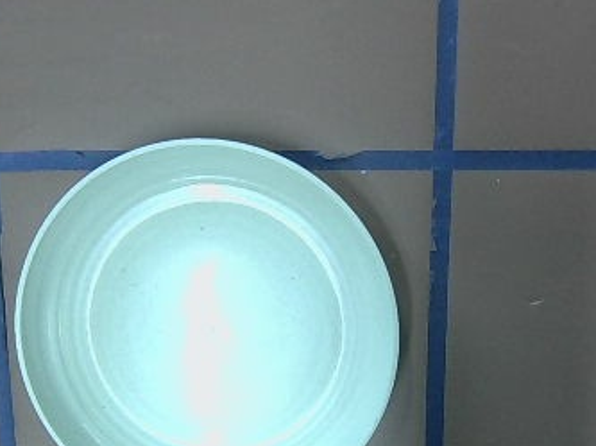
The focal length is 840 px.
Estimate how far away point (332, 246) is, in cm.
42.4
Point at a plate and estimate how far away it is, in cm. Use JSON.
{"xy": [204, 319], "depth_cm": 44.0}
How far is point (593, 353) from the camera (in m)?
0.437
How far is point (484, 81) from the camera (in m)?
0.413
